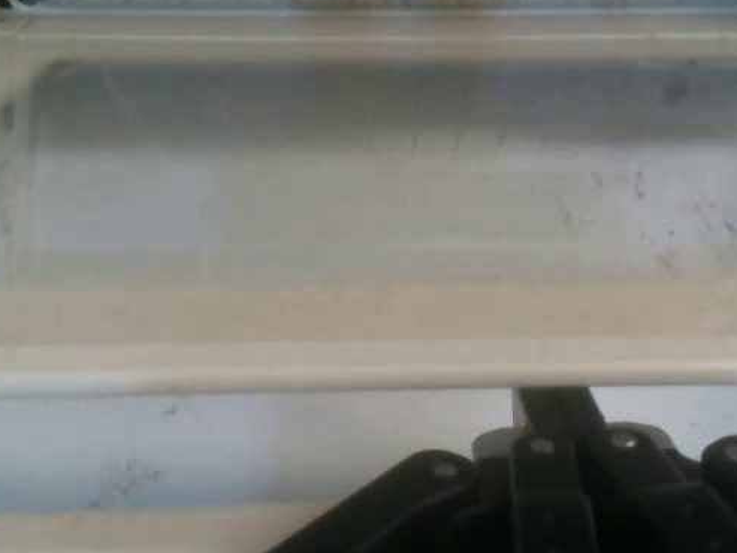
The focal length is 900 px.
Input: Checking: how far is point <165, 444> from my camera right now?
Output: From the lens, point <165, 444> is about 340 mm away.
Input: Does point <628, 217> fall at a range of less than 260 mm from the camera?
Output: no
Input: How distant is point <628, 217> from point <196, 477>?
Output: Measured in 3D, the distance from point <196, 477> to point <628, 217> is 200 mm.
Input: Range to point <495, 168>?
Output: The z-distance from the camera to point <495, 168> is 379 mm.
